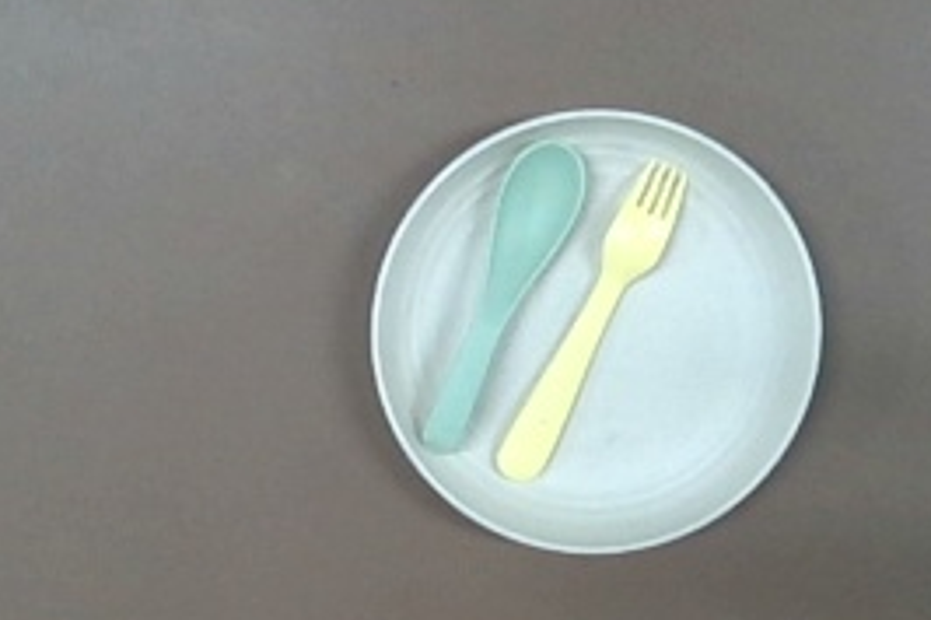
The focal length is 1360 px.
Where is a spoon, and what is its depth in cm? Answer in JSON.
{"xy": [488, 295], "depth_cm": 61.6}
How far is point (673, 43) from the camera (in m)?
0.610
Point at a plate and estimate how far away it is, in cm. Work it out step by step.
Pixel: (701, 425)
Endpoints: (369, 332), (820, 332)
Span in pixels = 820 - 369 = 451 px
Physical span: about 20.4 cm
Distance = focal length * physical span / span in pixels = 1360 * 20.4 / 451 = 61.5 cm
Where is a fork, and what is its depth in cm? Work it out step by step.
Pixel: (589, 317)
Endpoints: (514, 482), (672, 166)
Span in pixels = sqrt((672 - 514)^2 + (482 - 166)^2) = 353 px
Physical span: about 16.0 cm
Distance = focal length * physical span / span in pixels = 1360 * 16.0 / 353 = 61.6 cm
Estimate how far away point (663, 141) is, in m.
0.609
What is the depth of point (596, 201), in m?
0.615
